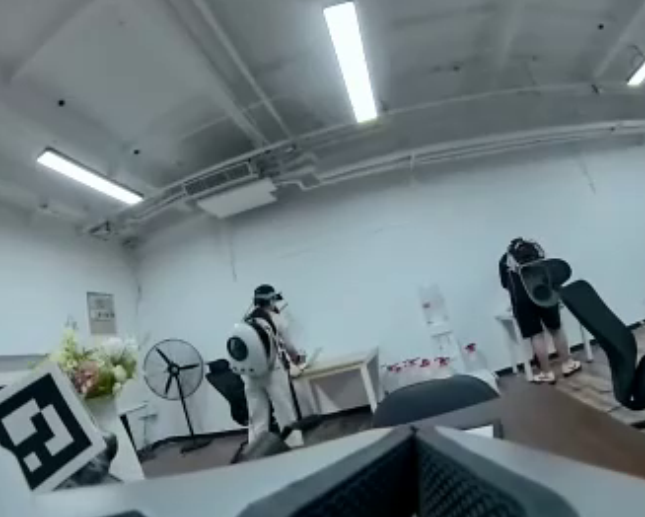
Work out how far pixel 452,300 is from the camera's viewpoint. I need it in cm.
312
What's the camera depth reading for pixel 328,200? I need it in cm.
379
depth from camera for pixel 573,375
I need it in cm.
195
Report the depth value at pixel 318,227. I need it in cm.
377
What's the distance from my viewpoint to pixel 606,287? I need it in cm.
251
